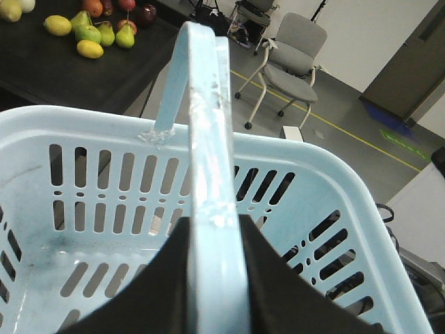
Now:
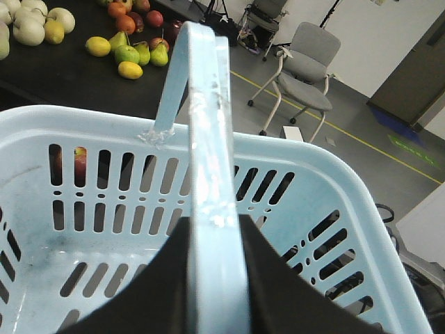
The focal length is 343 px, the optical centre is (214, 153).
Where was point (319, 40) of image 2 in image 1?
[305, 31]
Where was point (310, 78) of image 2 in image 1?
[297, 71]
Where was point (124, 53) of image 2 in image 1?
[85, 32]
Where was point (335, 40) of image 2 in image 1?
[321, 31]
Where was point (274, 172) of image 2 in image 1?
moved
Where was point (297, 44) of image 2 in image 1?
[282, 35]
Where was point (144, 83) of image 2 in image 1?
[108, 64]
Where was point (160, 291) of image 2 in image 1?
on the gripper
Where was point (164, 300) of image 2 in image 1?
on the gripper
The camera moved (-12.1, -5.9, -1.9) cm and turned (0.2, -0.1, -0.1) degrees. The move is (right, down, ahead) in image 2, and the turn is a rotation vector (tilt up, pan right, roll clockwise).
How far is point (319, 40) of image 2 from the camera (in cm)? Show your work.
In image 1: (305, 31)
Lens distortion: small
Without the rotation = (305, 31) rotated by (-0.2, 0.1, 0.1) degrees = (306, 32)
Disparity in x = 306 - 319 = -13 px
Pixels from centre = 306 - 214 = 92 px
Depth = (focal length * move right - pixels from centre * move ahead) / disparity = (343 * (-12.1) - 92 * (-1.9)) / (-13) = (-4150.3 - (-174.8)) / (-13) = -3975.5 / (-13) = 305.8 cm
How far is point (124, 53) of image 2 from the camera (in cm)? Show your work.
In image 1: (85, 32)
Lens distortion: small
Without the rotation = (85, 32) rotated by (-0.2, 0.1, 0.1) degrees = (86, 33)
Disparity in x = 86 - 124 = -38 px
Pixels from centre = 86 - 214 = -128 px
Depth = (focal length * move right - pixels from centre * move ahead) / disparity = (343 * (-12.1) - (-128) * (-1.9)) / (-38) = (-4150.3 - 243.2) / (-38) = -4393.5 / (-38) = 115.6 cm
